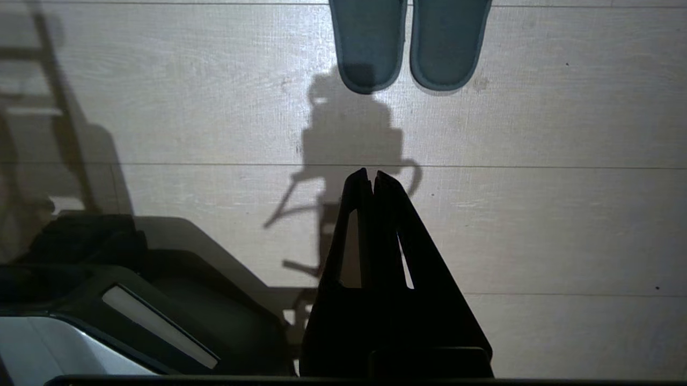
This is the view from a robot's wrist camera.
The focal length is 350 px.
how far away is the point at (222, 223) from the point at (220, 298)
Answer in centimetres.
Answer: 10.2 cm.
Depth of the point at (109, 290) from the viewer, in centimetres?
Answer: 29.0 cm.
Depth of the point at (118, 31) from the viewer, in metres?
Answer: 0.420 m.
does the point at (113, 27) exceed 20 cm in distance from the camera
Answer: Yep.
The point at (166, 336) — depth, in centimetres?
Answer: 29.8 cm.
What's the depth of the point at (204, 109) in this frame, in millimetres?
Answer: 448 mm.
